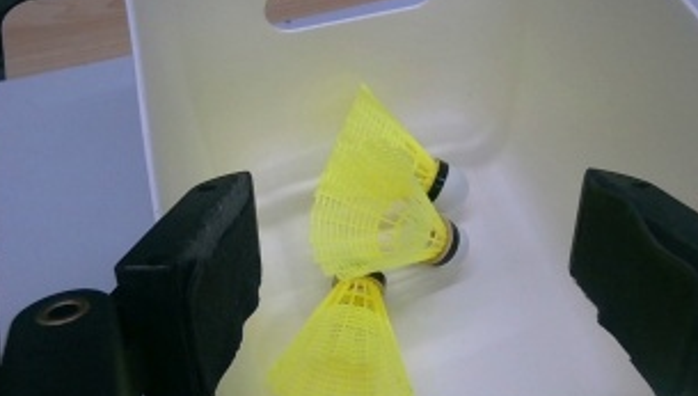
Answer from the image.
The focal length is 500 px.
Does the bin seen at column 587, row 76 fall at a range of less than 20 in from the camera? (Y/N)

Y.

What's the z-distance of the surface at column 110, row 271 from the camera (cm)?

27.4 cm.

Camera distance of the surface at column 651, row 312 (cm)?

7.9 cm.

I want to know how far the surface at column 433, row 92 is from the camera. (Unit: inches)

11.6 in.

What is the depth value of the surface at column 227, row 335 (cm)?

8.8 cm.

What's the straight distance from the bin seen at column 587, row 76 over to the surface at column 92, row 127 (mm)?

283 mm.

